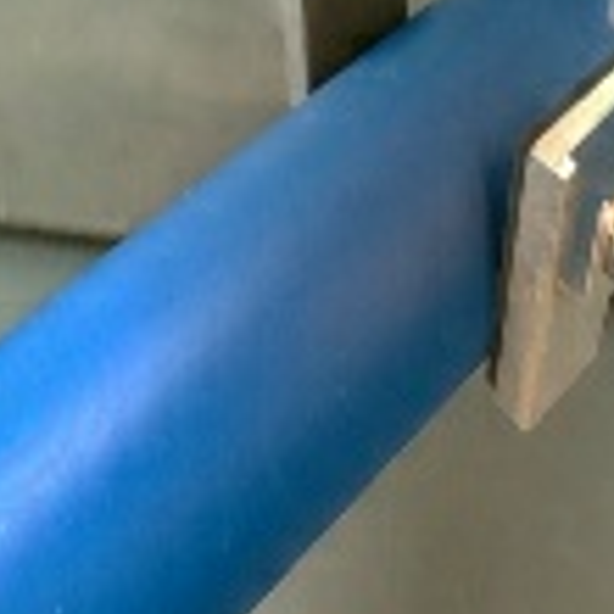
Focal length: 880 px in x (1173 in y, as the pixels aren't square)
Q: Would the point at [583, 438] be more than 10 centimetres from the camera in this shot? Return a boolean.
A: true
